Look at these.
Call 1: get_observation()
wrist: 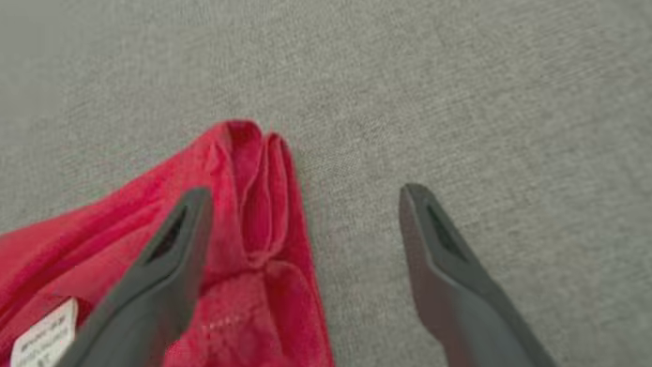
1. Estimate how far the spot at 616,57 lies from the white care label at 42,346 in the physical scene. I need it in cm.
The distance from the white care label at 42,346 to the spot at 616,57 is 18.6 cm.
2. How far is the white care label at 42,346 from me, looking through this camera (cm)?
Looking through the camera, the white care label at 42,346 is about 12.9 cm away.
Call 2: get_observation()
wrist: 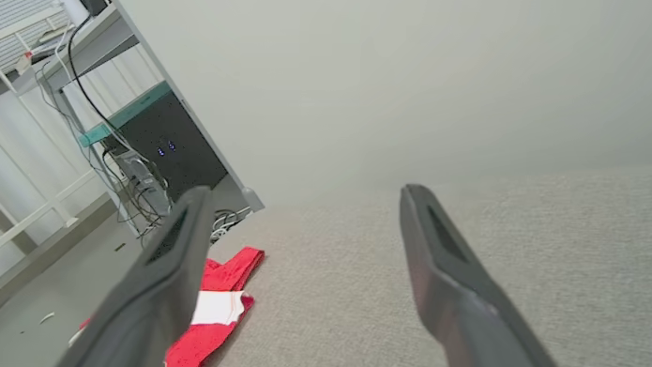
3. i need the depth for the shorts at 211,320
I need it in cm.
The distance from the camera to the shorts at 211,320 comes out to 43.8 cm.
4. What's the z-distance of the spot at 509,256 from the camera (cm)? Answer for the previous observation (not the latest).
The photo places the spot at 509,256 at a depth of 12.0 cm.
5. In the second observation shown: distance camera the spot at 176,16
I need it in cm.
The camera sees the spot at 176,16 at a depth of 90.1 cm.
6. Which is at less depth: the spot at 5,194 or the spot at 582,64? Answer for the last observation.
Weighing the spot at 5,194 against the spot at 582,64 for camera distance, the nearer is the spot at 582,64.
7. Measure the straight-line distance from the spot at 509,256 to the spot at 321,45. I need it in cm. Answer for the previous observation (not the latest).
The distance separating the spot at 509,256 and the spot at 321,45 is roughly 10.1 cm.
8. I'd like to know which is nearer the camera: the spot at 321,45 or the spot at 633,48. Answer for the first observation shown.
Of the spot at 321,45 and the spot at 633,48, the camera is closer to the spot at 633,48.
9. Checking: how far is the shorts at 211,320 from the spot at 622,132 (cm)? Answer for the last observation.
The shorts at 211,320 and the spot at 622,132 are 55.4 cm apart.
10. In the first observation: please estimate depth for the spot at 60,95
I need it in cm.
The spot at 60,95 appears at a camera distance of 21.6 cm.
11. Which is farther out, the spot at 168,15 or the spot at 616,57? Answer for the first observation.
Between the spot at 168,15 and the spot at 616,57, the more distant from the lens is the spot at 168,15.
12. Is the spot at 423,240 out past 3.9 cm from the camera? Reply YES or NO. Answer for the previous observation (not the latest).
YES.
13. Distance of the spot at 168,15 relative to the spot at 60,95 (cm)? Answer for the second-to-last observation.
The direct distance between the spot at 60,95 and the spot at 168,15 works out to 6.5 cm.
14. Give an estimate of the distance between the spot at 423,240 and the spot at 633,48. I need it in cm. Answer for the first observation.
The 3D distance between the spot at 423,240 and the spot at 633,48 comes to 9.7 cm.
